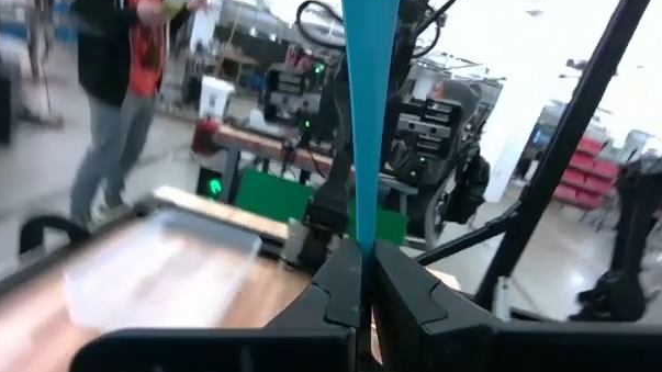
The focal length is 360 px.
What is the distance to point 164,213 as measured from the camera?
652 millimetres

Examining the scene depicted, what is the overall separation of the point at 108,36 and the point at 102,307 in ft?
5.391

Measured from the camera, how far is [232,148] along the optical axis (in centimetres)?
173.3

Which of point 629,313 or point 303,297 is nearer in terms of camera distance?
point 303,297

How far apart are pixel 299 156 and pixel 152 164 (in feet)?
7.260

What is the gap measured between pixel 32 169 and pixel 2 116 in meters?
0.556

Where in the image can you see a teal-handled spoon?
(368, 103)

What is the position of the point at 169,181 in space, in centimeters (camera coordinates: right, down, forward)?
(-140.3, -3.7, 308.5)

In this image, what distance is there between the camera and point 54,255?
52.2cm

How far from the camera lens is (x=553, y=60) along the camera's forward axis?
14.594 feet

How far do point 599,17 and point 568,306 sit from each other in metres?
3.419

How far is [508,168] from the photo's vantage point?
483.5 cm

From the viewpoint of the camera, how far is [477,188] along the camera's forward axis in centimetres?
207.4

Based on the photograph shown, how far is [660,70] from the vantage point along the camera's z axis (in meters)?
4.128

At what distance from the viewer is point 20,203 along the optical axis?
2.163 metres

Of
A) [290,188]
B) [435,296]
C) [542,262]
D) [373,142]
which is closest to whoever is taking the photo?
[435,296]

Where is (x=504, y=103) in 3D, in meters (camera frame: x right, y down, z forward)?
(2.281, -1.081, 4.668)

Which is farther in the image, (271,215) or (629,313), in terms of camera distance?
(271,215)
